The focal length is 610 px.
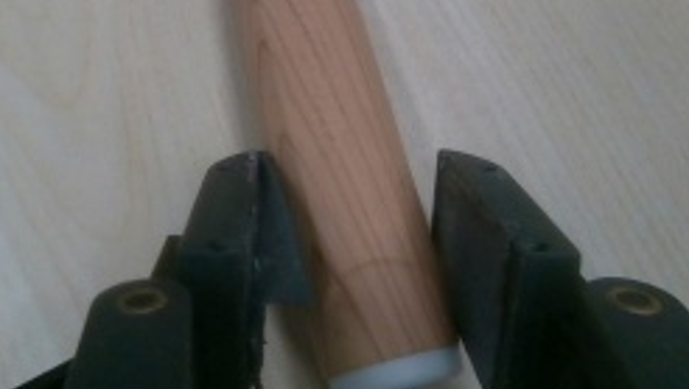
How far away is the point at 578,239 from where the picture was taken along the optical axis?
0.397 ft

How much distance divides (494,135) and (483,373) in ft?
0.19

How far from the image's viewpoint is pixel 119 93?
12.0cm

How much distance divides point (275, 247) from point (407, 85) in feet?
0.17

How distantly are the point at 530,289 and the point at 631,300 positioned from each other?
0.01 m

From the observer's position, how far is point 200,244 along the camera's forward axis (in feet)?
0.23

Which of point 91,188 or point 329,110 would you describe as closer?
point 329,110

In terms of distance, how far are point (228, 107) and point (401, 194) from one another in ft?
0.16

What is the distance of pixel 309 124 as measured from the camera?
0.09 m

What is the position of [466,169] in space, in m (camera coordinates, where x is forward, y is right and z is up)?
(0.089, 0.017, 0.004)

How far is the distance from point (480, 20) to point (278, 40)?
0.180 ft

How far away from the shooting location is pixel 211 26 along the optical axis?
12.5cm

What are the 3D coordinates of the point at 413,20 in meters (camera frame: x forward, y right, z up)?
(0.128, 0.014, 0.037)

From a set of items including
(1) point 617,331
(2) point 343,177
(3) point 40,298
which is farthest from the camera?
(3) point 40,298

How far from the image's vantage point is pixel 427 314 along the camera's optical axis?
8.5 centimetres

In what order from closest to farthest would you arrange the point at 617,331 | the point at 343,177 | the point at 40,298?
the point at 617,331 < the point at 343,177 < the point at 40,298

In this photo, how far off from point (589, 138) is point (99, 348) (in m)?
0.10

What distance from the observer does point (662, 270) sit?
121 mm

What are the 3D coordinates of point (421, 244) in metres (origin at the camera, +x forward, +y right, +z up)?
(0.089, 0.011, -0.007)

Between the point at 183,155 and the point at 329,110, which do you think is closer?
the point at 329,110

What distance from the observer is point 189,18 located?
0.12m

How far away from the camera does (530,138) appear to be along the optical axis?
0.409 ft

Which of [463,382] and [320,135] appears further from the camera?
[463,382]
